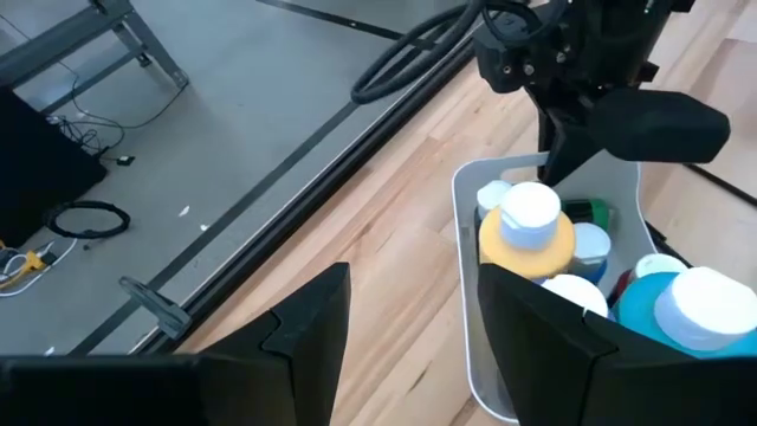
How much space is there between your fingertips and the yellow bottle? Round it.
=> About 4 in.
